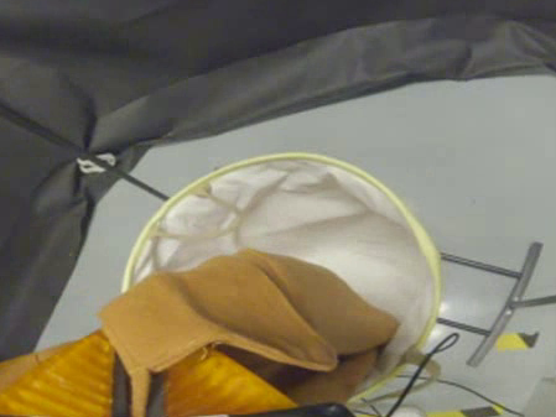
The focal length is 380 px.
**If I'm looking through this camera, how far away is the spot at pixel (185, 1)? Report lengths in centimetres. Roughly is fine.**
It's roughly 69cm from the lens.

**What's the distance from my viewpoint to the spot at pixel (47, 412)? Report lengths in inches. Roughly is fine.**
About 3in from the camera.

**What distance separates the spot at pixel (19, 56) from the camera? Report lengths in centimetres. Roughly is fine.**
About 65cm from the camera.

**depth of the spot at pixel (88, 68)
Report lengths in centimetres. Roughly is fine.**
80cm.

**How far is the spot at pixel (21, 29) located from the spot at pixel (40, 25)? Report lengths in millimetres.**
Around 43mm, point to point.

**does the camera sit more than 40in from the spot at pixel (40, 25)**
No.

